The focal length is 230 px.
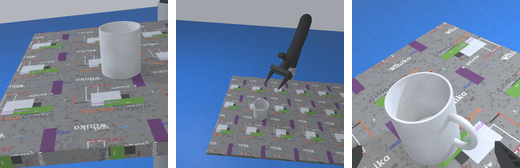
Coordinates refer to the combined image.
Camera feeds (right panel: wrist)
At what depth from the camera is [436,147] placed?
29.7 centimetres

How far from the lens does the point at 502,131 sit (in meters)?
0.35

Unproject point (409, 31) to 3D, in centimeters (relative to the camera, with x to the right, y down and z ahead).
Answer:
(-28.0, -56.1, 245.4)

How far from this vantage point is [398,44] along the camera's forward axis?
2.31 meters

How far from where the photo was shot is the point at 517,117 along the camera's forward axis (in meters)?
0.36

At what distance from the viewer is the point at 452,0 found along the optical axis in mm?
2813

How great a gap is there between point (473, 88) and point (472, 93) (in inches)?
0.41

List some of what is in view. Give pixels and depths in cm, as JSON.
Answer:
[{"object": "mug", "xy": [424, 105], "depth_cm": 36.3}]

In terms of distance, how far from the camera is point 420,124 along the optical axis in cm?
26.0

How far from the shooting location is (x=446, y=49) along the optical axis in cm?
51.7

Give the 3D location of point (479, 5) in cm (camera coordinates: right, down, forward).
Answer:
(49.0, -88.2, 259.6)

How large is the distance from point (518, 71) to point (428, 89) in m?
0.19

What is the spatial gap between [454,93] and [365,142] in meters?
0.17

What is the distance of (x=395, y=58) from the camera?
52.5 cm
